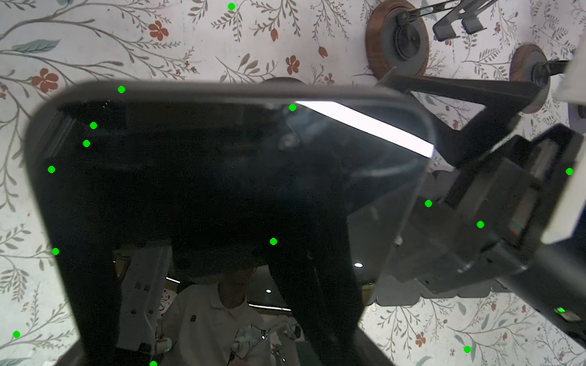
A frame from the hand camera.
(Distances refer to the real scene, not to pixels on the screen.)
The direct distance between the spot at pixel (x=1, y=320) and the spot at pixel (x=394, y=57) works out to 41.3cm.
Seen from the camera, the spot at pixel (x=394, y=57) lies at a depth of 34.0cm.
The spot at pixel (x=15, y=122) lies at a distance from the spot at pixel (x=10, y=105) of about 1.1cm.
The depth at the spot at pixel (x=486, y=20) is 45.0cm.
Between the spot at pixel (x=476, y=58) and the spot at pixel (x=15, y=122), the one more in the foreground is the spot at pixel (x=15, y=122).
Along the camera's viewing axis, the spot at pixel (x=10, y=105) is 15.2cm out.
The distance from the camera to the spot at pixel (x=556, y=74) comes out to 55.9cm.
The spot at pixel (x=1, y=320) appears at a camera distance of 15.7cm.
